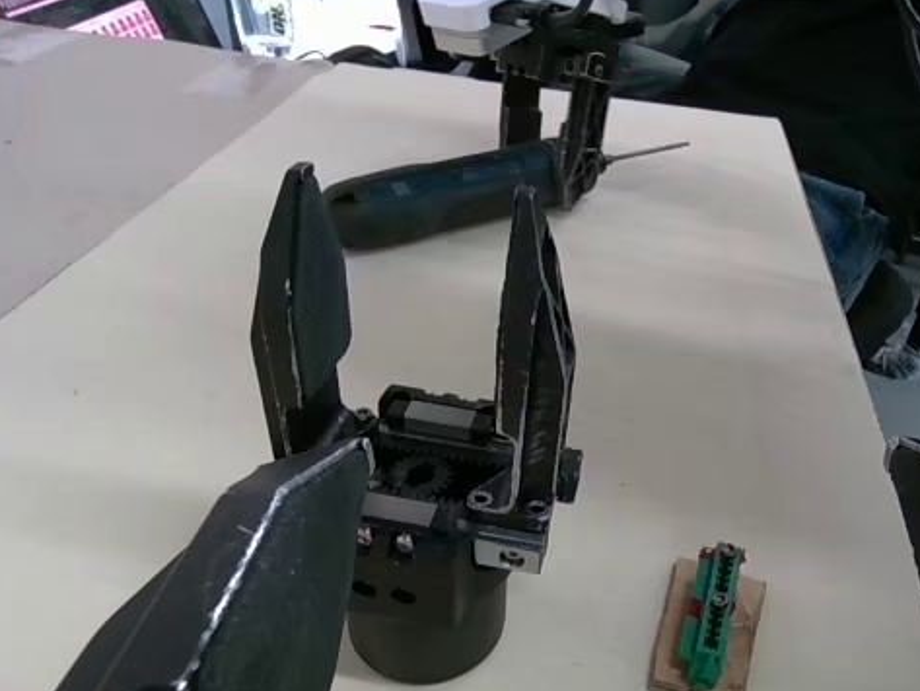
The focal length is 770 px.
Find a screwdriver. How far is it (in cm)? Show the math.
Pixel: (401, 205)
Endpoints: (439, 163), (455, 229)
Size in the image = √((455 − 439)² + (229 − 163)²) = 68 px
True size ≈ 3.5 cm
Distance = focal length × true size / size in the image = 770 × 3.5 / 68 = 39.6 cm
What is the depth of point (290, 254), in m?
0.157
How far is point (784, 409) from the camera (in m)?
0.333
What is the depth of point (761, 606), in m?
0.245
